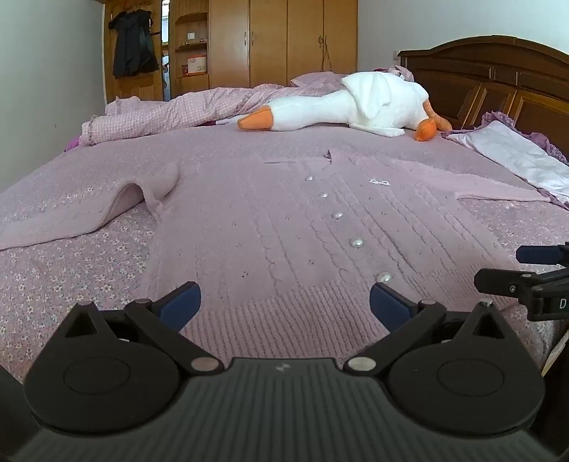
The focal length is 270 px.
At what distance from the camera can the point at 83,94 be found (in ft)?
7.056

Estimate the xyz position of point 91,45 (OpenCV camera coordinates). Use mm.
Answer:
(-2367, -2190, 2063)

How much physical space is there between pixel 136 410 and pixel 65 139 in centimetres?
303.5

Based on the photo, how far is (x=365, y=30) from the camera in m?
2.284

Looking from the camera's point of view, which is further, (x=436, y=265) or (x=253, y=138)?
(x=253, y=138)

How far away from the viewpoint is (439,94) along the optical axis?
139.9 cm

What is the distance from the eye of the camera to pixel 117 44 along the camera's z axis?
2.159m

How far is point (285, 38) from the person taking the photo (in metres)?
2.382

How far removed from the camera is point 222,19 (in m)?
2.145

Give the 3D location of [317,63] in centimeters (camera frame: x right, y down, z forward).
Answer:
(37.6, -179.4, 260.2)

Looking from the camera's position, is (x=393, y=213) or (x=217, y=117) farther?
(x=217, y=117)

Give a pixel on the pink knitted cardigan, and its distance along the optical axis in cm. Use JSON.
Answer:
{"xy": [285, 227], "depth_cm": 33.4}

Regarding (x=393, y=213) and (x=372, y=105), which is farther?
(x=372, y=105)

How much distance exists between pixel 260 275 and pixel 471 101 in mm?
1594

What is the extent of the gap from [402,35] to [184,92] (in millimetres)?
2367

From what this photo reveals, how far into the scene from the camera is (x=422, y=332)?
0.224 ft

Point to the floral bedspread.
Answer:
(53, 284)

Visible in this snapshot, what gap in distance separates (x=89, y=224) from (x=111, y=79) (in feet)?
11.675

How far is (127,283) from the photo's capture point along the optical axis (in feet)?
0.787
